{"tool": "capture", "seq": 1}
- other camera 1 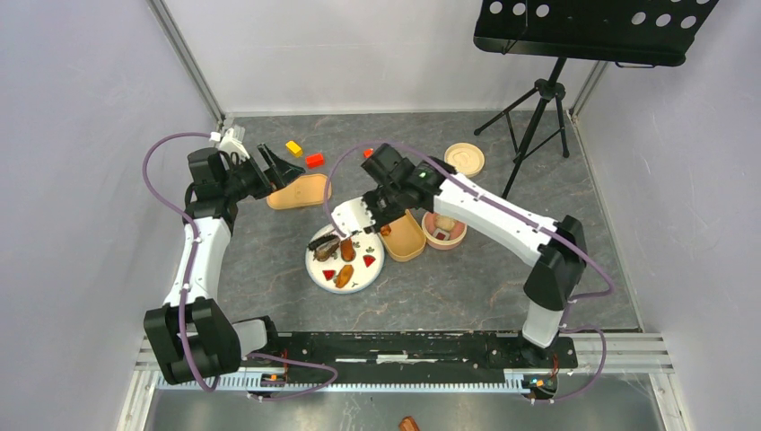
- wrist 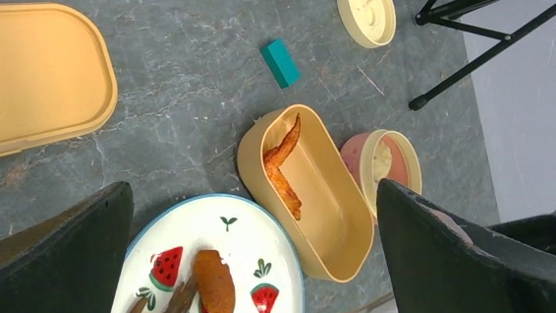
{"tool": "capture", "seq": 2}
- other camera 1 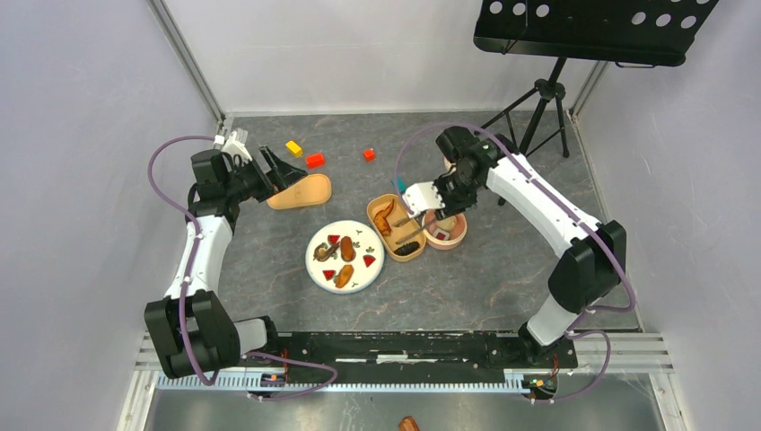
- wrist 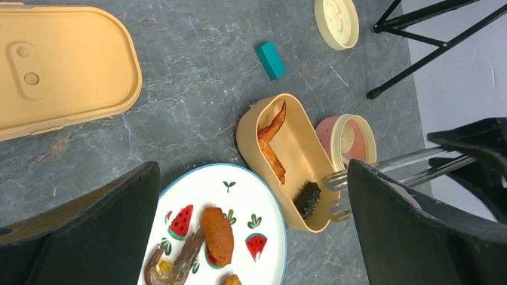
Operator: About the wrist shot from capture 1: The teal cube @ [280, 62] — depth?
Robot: 46.3 cm.
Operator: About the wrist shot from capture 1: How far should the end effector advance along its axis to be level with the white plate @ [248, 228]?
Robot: 10.8 cm.
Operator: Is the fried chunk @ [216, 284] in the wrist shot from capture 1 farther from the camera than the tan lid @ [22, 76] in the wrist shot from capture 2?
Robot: Yes.
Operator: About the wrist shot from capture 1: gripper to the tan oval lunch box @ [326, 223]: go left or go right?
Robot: Right.
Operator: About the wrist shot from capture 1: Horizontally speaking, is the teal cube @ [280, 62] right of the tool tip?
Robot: Yes.
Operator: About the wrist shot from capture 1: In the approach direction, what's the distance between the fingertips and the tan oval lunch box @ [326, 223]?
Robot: 15.0 cm.
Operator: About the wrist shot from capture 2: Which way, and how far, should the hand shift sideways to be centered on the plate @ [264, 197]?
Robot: Right 1.3 cm.
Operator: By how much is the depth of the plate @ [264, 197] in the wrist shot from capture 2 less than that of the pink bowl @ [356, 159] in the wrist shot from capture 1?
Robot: 8.2 cm.
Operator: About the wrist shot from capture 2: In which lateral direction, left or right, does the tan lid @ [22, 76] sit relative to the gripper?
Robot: Left.
